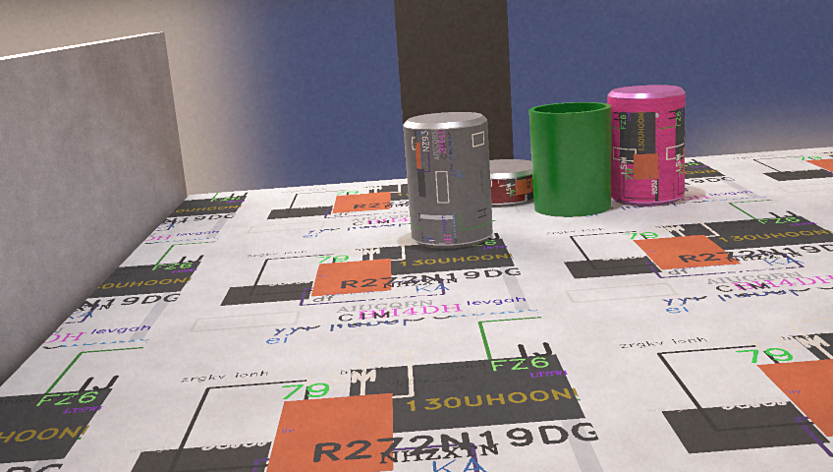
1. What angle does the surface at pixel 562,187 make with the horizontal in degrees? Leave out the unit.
89
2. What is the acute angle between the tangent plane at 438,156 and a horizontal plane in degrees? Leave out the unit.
90
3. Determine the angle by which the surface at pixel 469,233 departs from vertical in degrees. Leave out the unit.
0
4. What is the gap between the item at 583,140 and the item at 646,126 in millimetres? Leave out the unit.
4
